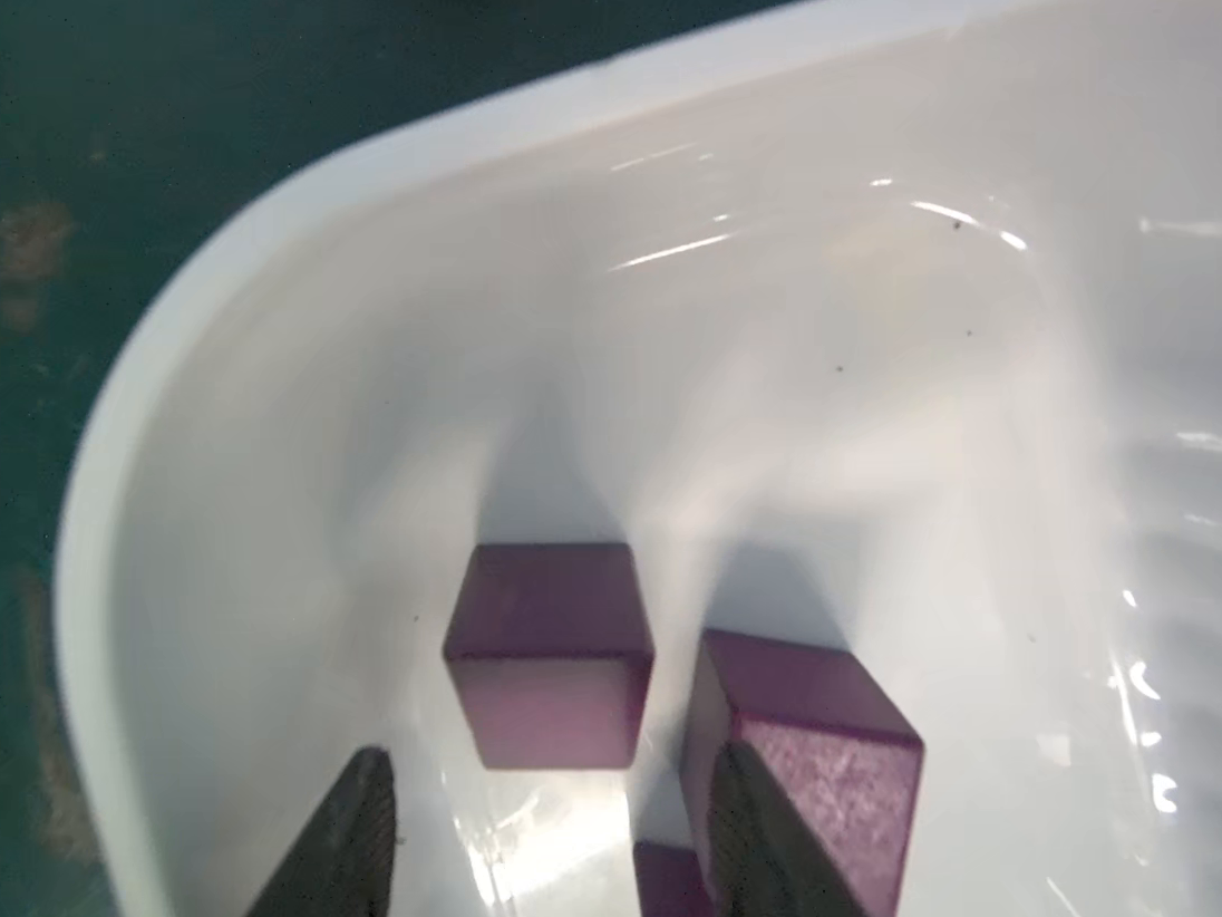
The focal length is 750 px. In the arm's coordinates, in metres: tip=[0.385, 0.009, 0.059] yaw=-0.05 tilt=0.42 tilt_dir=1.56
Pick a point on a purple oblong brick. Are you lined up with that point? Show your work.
Purple oblong brick: pixel (548, 634)
Where the gripper would land: (542, 738)
Gap right in the picture ~ 0.001 m
Gap up in the picture ~ 0.016 m
Picture right, in the arm's axes = (cos(yaw), sin(yaw)) = (cos(-0.05), sin(-0.05)) = (0.999, -0.050)
Picture up, in the arm's axes = (-sin(yaw), cos(yaw)) = (0.050, 0.999)
Move = gap right * picture right + gap up * picture up = 0.001 * (0.999, -0.050) + 0.016 * (0.050, 0.999) = (0.002, 0.016) m
New position = tip + move = (0.385, 0.009) + (0.002, 0.016) = (0.387, 0.025) m
Distance to move = sqrt(0.002**2 + 0.016**2) = 0.016 m
Lined up (within 0.02 m)? 0.016 < 0.02, so yes
